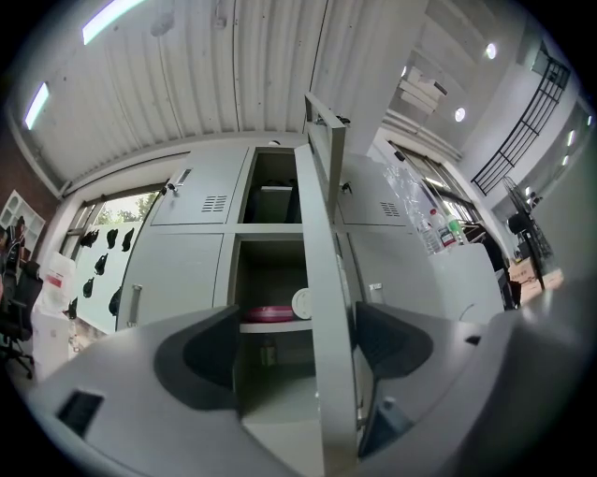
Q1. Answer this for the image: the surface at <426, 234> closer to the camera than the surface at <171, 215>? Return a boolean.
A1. false

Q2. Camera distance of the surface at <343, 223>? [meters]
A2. 0.388

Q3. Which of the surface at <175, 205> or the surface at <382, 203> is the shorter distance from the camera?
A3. surface at <175, 205>

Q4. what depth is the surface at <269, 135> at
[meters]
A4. 1.292

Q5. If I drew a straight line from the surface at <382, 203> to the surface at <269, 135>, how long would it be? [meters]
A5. 1.422

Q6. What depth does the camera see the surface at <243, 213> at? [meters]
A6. 0.384

